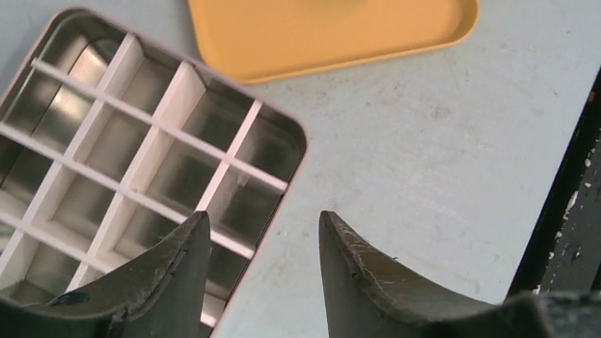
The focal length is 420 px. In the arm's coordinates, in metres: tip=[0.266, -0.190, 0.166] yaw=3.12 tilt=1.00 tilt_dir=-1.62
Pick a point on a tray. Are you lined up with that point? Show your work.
Tray: at (302, 9)
Going straight down, the gripper lands at: (256, 218)
Gap right in the image ≈ 0.036 m
Gap up in the image ≈ 0.162 m
Image right, in the arm's axes = (cos(yaw), sin(yaw)) = (cos(3.12), sin(3.12)) = (-1.000, 0.022)
Image up, in the arm's axes = (-sin(yaw), cos(yaw)) = (-0.022, -1.000)
Move = gap right * image right + gap up * image up = 0.036 * (-1.000, 0.022) + 0.162 * (-0.022, -1.000) = (-0.040, -0.161) m
New position = tip + move = (0.266, -0.190) + (-0.040, -0.161) = (0.226, -0.351) m
Distance to move = sqrt((-0.040)^2 + (-0.161)^2) = 0.166 m
Lined up (within 0.02 m)? 0.166 >= 0.02, so no
